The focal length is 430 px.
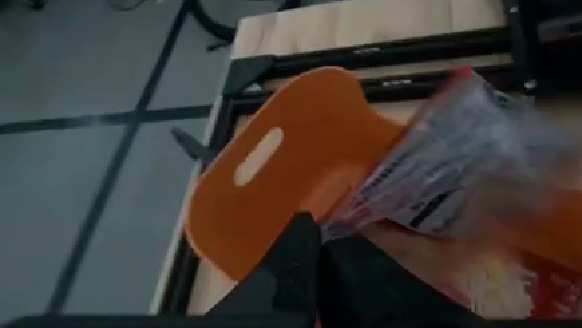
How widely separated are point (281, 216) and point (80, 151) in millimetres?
1863

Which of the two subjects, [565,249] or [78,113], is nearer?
[565,249]

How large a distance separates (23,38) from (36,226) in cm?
159.1

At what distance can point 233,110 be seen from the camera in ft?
1.686

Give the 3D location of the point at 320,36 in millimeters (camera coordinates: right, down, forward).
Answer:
(38, -163, 556)

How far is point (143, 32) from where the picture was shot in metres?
2.347

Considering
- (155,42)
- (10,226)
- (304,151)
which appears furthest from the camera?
(155,42)

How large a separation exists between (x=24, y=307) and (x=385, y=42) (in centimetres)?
169.5

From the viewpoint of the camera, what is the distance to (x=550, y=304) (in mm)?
294

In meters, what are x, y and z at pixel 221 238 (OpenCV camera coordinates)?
(-0.052, 0.055, 0.320)

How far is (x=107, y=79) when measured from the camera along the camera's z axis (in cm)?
221.6

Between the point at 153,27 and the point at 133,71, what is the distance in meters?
0.324

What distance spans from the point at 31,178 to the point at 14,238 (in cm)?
30.6

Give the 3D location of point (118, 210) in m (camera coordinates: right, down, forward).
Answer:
(-0.687, 0.186, 1.709)

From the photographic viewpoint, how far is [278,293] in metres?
0.065

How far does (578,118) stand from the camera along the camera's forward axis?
0.393 metres

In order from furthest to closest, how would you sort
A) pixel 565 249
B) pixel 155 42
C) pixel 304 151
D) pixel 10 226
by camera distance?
pixel 155 42 > pixel 10 226 > pixel 304 151 > pixel 565 249

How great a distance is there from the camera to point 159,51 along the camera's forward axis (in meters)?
2.209

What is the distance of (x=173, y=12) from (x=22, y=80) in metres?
0.989

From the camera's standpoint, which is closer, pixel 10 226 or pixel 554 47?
pixel 554 47

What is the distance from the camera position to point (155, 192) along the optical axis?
5.582ft

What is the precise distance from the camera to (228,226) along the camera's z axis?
329 mm

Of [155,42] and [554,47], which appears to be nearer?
[554,47]
